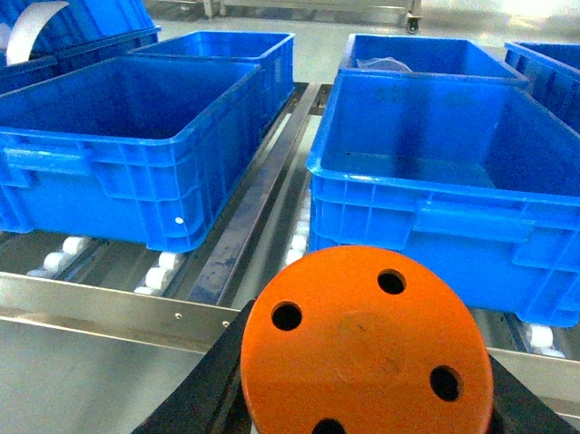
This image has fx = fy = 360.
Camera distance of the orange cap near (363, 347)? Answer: 2.5 inches
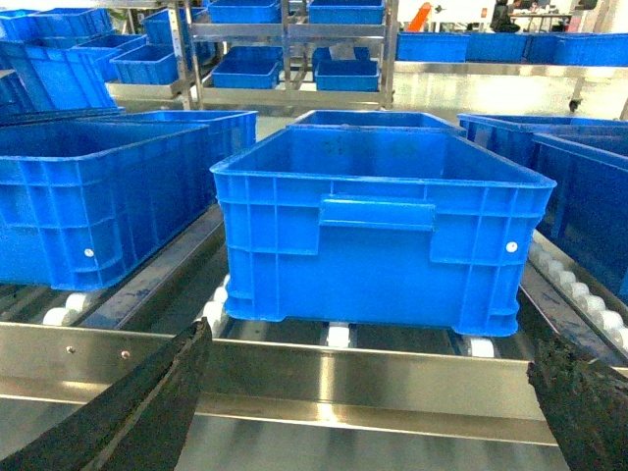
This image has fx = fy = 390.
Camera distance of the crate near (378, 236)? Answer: 14.4 inches
